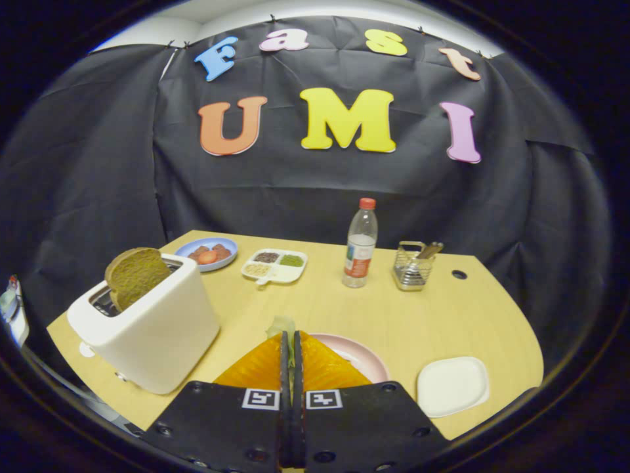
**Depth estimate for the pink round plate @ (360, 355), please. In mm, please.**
276 mm

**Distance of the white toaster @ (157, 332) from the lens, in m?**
0.171 m

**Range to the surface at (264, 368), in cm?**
8.6 cm

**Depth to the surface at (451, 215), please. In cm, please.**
76.2 cm

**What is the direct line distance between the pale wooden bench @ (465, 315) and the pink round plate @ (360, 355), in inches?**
11.2 in

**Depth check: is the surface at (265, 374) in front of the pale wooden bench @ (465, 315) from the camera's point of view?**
yes

